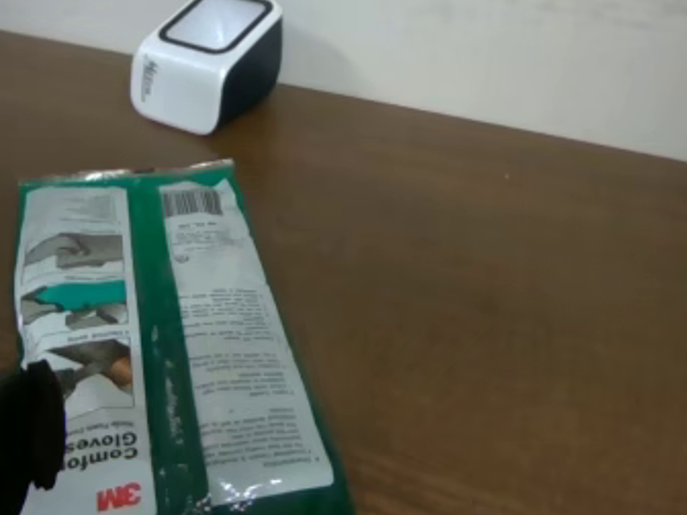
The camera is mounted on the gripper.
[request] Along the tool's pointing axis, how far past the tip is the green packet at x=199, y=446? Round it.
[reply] 5 in
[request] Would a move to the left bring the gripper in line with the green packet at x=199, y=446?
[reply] yes
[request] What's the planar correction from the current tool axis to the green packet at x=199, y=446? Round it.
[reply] left 3 in, then down 6 in
